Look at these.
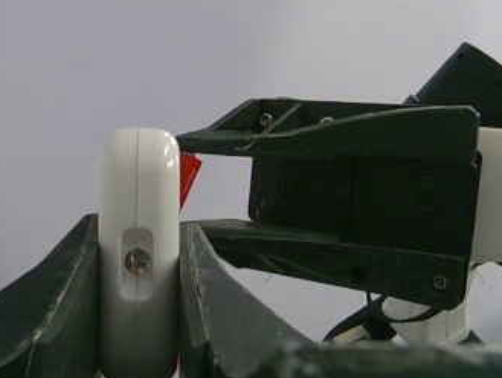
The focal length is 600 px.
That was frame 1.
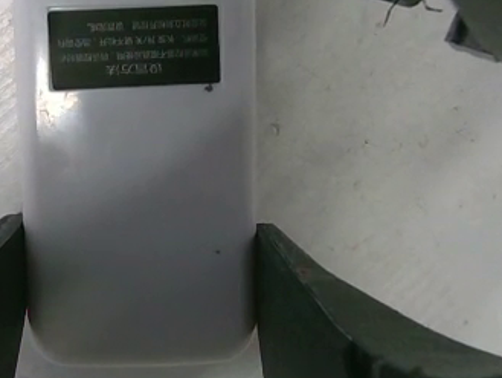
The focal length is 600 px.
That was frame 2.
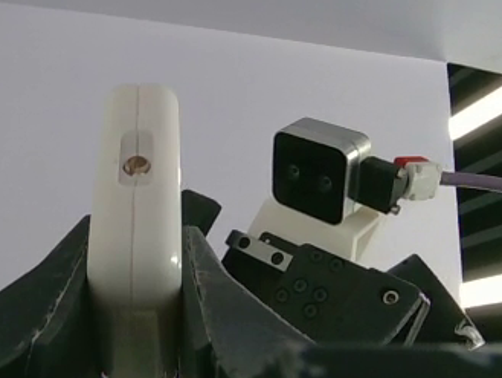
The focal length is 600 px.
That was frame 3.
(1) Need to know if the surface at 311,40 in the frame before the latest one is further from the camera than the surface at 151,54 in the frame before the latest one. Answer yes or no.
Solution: yes
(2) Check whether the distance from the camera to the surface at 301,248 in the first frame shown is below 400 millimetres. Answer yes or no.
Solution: yes
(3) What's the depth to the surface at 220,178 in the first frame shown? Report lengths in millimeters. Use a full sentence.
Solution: Measured from the camera, the surface at 220,178 in the first frame shown is 850 millimetres away.
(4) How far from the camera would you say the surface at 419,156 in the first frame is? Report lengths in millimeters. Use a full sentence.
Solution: The camera is separated from the surface at 419,156 in the first frame by 250 millimetres.
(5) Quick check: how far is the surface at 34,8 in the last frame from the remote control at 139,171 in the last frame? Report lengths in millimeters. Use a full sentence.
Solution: The remote control at 139,171 in the last frame lies at a distance from the surface at 34,8 in the last frame of about 920 millimetres.
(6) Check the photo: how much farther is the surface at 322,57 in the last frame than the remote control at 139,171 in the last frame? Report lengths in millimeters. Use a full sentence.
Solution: Relative to the camera, the surface at 322,57 in the last frame is deeper than the remote control at 139,171 in the last frame by 952 millimetres.
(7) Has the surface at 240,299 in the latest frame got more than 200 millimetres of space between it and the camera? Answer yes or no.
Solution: no
